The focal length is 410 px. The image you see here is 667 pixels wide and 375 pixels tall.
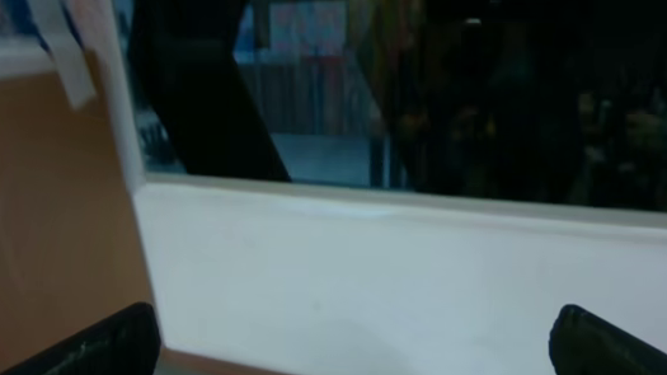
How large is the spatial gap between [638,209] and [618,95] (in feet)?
0.54

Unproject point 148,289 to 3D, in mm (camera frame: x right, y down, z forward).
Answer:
(-364, 200, 828)

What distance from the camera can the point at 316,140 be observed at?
66.5 centimetres

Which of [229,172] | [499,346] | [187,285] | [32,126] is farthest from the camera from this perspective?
[187,285]

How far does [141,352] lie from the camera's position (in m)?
0.10

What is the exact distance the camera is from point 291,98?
65.3cm

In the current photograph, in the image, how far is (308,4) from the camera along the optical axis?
59.6 cm

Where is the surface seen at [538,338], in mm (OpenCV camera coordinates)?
(319, 235, 628)

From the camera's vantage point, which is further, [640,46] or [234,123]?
[234,123]

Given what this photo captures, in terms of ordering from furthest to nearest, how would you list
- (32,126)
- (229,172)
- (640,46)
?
(229,172)
(32,126)
(640,46)

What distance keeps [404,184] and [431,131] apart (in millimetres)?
95

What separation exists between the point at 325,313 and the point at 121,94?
51.9cm

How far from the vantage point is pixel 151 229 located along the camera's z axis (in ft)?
2.58

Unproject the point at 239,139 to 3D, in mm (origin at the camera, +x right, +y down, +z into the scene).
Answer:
(-159, -82, 709)

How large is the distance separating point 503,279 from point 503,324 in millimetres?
82

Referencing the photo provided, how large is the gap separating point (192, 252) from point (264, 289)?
152mm

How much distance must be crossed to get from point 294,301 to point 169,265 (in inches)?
10.08

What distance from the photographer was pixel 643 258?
21.33 inches

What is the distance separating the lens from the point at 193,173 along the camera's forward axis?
0.76 m

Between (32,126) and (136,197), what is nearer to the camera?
(32,126)

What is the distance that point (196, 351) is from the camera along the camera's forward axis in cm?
86.5

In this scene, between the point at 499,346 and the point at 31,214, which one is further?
the point at 499,346

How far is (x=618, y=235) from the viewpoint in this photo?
1.782 feet
